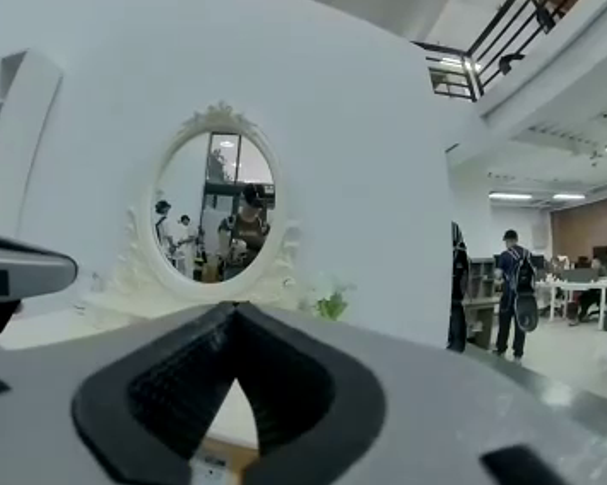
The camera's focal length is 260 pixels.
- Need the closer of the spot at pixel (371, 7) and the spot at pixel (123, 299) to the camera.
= spot at pixel (123, 299)
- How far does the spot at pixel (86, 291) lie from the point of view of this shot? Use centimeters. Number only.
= 71.1
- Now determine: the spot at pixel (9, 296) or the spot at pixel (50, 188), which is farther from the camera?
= spot at pixel (50, 188)
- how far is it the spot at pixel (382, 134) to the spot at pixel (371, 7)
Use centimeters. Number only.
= 528.6
